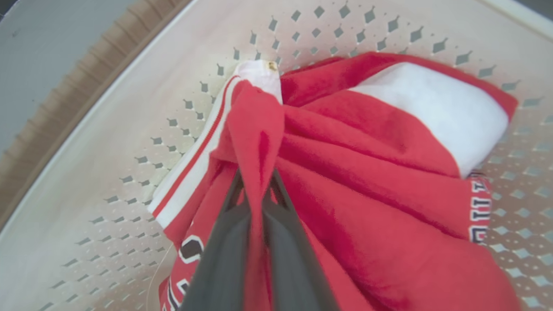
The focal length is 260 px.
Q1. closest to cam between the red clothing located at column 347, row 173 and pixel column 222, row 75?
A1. The red clothing located at column 347, row 173

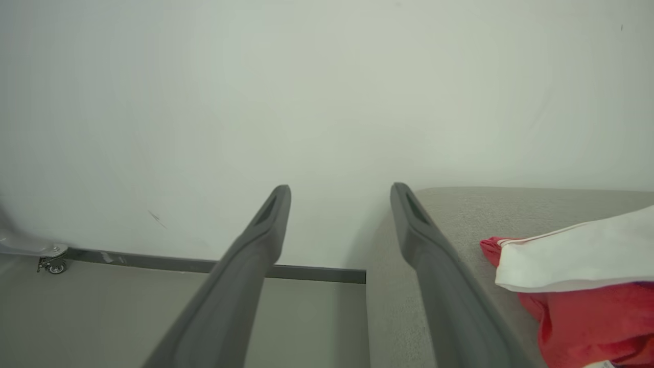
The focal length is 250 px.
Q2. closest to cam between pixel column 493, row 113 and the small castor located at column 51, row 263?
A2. Pixel column 493, row 113

